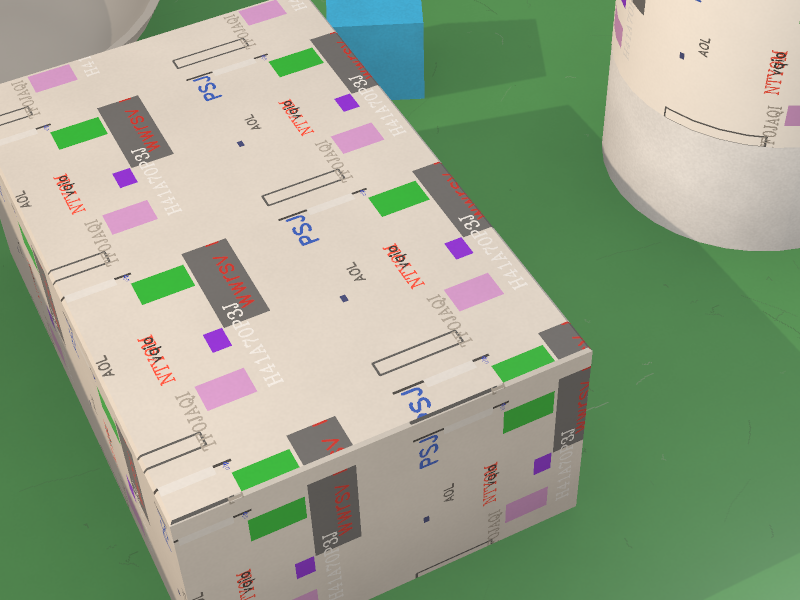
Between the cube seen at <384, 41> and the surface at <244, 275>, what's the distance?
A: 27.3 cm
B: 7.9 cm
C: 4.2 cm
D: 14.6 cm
D
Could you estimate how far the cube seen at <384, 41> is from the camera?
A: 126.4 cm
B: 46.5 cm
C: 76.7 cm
B
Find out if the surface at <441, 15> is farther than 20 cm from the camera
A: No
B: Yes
B
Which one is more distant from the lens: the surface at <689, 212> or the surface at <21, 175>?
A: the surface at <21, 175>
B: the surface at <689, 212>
B
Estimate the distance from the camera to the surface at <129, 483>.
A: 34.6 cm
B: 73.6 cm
A
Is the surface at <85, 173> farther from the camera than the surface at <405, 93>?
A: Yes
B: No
B
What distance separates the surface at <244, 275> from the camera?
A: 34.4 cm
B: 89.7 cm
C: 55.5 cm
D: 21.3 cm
A
